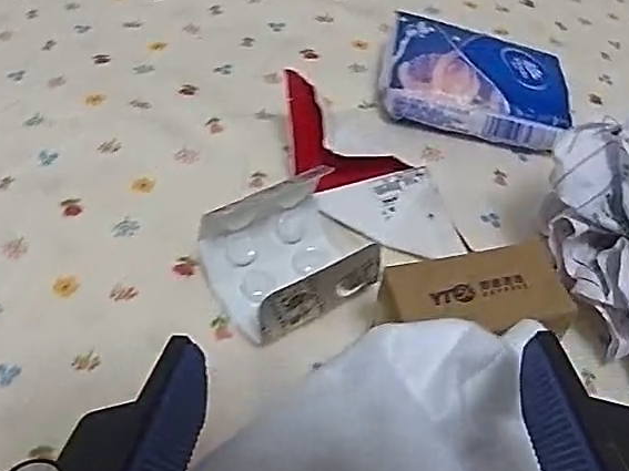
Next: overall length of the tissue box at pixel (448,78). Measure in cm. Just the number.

7.5

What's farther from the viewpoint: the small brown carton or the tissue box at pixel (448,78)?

tissue box

